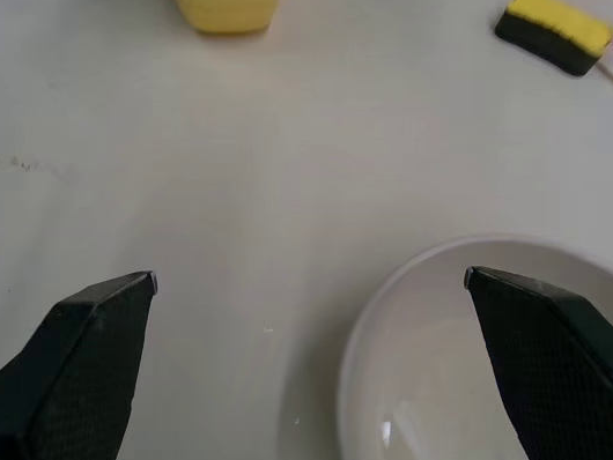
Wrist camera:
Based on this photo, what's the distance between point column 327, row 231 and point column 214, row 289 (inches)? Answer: 2.4
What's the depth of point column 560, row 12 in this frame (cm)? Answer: 31.7
